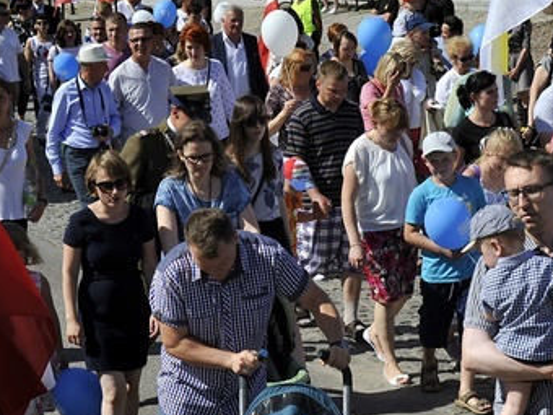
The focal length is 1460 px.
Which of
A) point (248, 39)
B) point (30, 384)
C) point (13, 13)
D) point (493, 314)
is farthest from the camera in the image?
point (13, 13)

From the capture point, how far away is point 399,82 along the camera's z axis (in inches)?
419

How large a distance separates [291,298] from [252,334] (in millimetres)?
223

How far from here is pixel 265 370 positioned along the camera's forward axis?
19.7ft

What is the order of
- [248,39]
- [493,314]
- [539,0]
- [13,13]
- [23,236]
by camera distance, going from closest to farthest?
[493,314] → [23,236] → [539,0] → [248,39] → [13,13]

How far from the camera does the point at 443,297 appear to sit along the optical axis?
27.8 ft

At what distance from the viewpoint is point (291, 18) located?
41.0 ft

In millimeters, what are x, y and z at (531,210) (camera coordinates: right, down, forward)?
(958, 13, 5457)

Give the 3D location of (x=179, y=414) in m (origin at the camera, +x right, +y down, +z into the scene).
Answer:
(-0.39, 0.83, 5.87)

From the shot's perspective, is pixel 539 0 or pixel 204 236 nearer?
pixel 204 236

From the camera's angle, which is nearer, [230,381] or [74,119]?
[230,381]

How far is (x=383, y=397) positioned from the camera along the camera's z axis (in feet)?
28.1

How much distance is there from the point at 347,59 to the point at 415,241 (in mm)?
4385

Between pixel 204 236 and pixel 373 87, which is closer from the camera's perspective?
pixel 204 236

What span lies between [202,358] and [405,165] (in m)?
3.35

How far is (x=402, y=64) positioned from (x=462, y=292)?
249 centimetres

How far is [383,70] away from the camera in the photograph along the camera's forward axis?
10509mm

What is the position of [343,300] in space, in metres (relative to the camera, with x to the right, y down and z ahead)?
(0.47, 0.65, 10.18)

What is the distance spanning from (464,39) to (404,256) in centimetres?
302

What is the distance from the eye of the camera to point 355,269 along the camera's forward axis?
9485 mm

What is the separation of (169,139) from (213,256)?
12.7 feet

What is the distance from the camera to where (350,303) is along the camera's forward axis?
31.8ft

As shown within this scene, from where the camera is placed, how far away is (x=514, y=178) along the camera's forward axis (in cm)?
552
